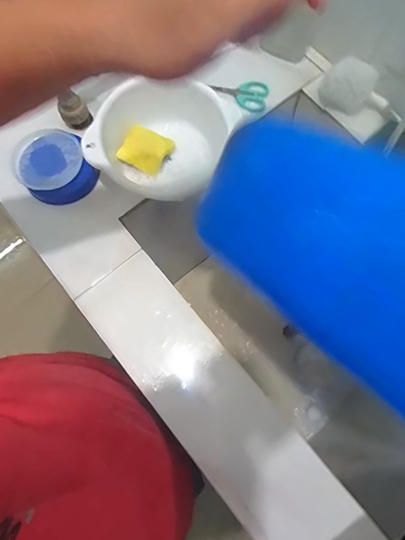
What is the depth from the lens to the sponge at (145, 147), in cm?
54.9
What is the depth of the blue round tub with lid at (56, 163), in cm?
54.6
